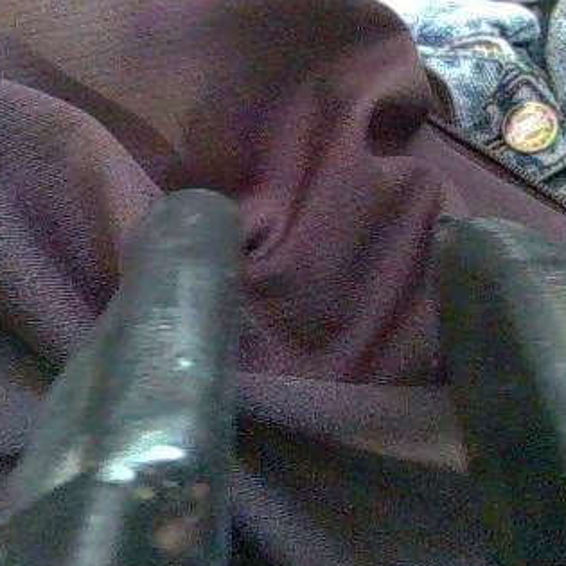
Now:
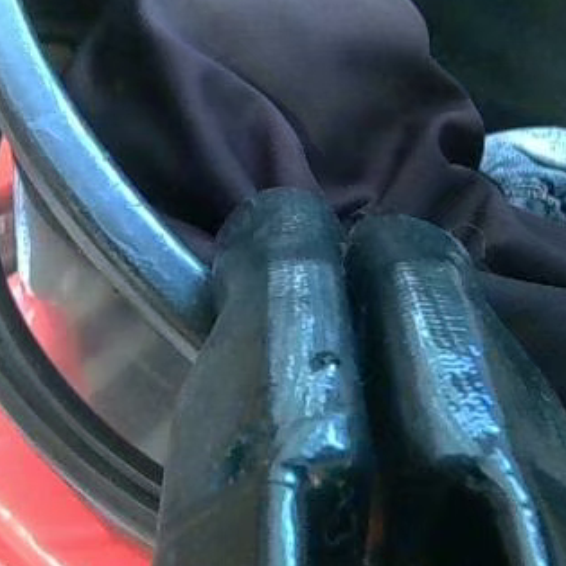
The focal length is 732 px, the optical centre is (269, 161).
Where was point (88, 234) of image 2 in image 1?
moved
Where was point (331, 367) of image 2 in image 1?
on the gripper
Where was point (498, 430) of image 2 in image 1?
on the gripper
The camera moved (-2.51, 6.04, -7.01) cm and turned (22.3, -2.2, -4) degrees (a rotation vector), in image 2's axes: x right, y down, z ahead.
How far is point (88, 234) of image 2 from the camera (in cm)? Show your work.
Same point in image 1: it moved, so can't triangulate
Depth ≈ 10.5 cm
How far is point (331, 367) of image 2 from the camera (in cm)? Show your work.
Same point in image 1: it moves with the camera, so can't triangulate
Depth ≈ 6.2 cm
